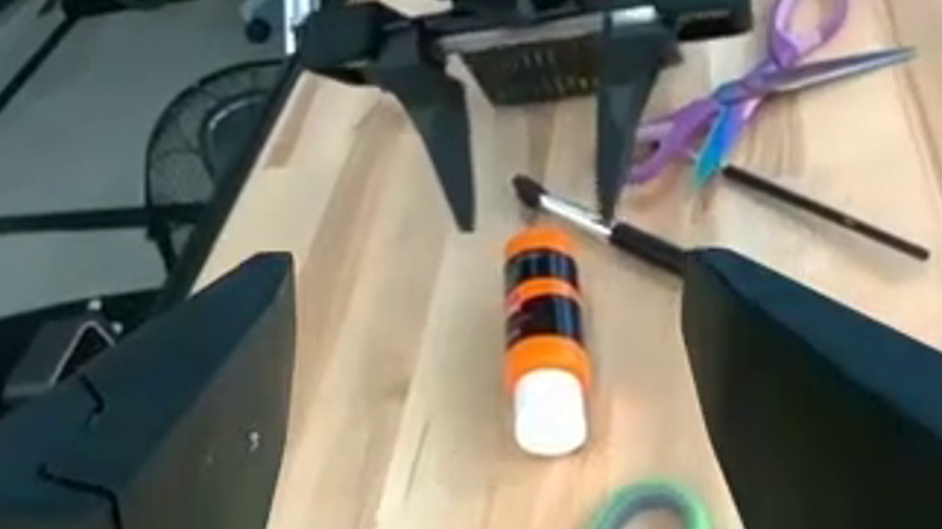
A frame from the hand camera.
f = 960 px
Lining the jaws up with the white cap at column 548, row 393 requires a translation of 3.6 cm right and 16.3 cm down.
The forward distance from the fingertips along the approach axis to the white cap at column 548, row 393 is 21.1 cm.
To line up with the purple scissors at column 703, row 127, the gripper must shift right.
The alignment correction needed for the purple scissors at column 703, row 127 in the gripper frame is 13.3 cm right and 11.2 cm down.
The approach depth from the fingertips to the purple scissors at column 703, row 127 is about 36.8 cm.
